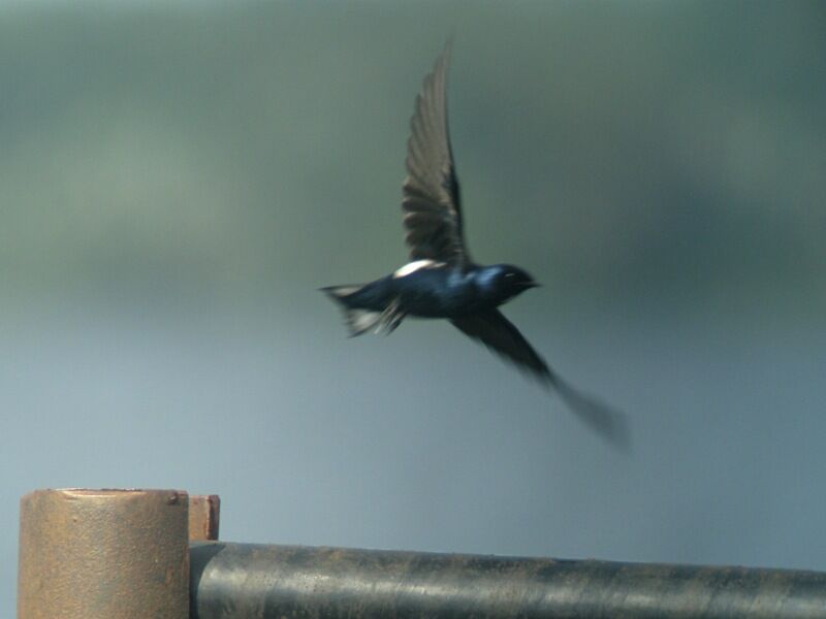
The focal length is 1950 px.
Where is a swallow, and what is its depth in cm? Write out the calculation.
Position in the image: (454, 265)
Endpoints: (417, 95), (615, 442)
Size in the image = sqrt((615 - 417)^2 + (442 - 95)^2) = 400 px
Actual size: about 23.0 cm
Depth = focal length * actual size / size in the image = 1950 * 23.0 / 400 = 112.1 cm
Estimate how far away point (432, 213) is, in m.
1.133
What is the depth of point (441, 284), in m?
1.118
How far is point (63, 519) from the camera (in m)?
0.789
